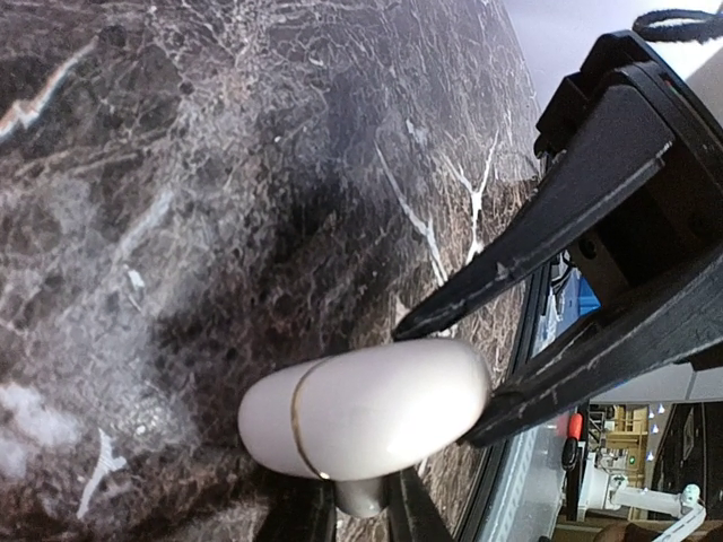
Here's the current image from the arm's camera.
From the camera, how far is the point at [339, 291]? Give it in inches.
Approximately 4.4 in.
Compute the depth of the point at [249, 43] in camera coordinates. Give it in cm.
Approximately 8.7 cm.
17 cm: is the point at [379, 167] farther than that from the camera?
No.
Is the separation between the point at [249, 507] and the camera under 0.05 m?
No.
